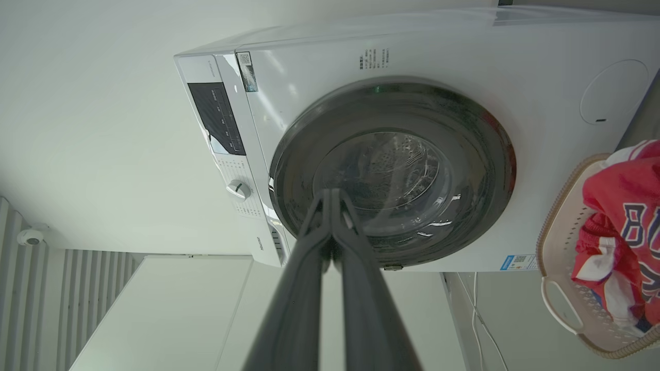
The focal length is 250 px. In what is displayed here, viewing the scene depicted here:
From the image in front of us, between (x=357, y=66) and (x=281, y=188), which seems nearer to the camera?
(x=357, y=66)

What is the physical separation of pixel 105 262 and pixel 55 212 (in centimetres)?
54.4

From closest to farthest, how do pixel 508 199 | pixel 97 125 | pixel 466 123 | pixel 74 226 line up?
pixel 466 123 → pixel 508 199 → pixel 97 125 → pixel 74 226

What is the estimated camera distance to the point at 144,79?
1.045 meters

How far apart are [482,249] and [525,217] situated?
0.132 metres

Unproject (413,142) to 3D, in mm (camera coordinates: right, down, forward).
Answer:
(180, -86, 534)

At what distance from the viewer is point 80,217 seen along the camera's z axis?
1636 millimetres

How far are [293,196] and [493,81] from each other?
420 millimetres

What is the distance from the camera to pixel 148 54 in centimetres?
98.2

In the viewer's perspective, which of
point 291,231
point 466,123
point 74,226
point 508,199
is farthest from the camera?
point 74,226

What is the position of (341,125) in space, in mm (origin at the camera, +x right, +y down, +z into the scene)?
(24, -100, 436)

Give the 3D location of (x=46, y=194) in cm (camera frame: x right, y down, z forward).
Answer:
(-176.8, 6.3, 152.6)

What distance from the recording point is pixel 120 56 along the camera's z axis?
990 mm

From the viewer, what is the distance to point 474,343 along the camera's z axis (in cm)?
119.6

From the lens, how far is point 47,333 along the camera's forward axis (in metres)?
1.638

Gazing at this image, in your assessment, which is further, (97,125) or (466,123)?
(97,125)

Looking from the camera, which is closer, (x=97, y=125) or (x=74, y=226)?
(x=97, y=125)

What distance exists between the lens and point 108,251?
1.863 m

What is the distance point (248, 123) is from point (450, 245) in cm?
52.4

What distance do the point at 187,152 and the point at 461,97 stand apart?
4.141 feet

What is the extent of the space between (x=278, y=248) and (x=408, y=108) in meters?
0.501

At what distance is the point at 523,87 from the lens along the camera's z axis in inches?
16.13

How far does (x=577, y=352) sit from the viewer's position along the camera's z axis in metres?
0.595
